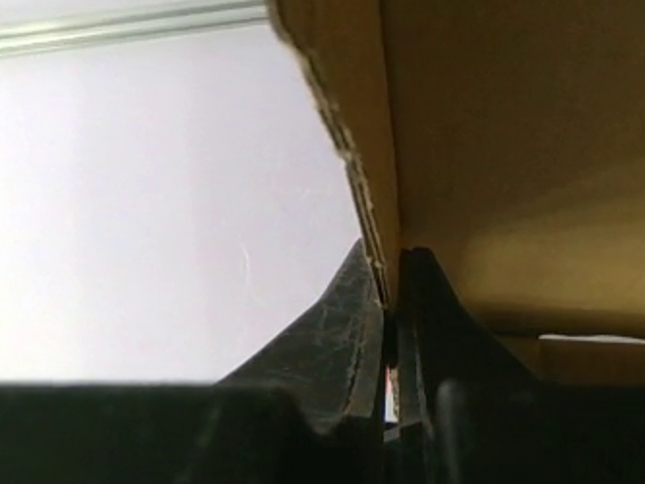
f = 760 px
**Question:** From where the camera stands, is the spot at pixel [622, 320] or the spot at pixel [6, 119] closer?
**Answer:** the spot at pixel [622, 320]

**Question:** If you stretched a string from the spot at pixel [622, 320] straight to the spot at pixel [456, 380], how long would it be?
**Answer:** 0.152m

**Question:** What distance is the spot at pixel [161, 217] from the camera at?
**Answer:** 0.896m

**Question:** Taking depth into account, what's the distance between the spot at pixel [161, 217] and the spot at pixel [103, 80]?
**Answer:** 0.188m

